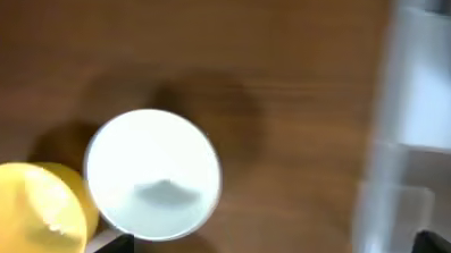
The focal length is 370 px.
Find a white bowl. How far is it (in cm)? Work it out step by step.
Location: (151, 161)
Edge pixels: (85, 174), (219, 174)
Apparent size = 219 - 85 = 134 px
Physical size ≈ 12.0 cm
Distance = focal length * physical size / apparent size = 370 * 12.0 / 134 = 33.1 cm
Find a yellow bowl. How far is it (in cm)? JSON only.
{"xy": [27, 208], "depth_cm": 37.9}
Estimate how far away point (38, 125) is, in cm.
37.1
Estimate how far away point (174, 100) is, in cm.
36.1
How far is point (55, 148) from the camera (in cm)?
37.4
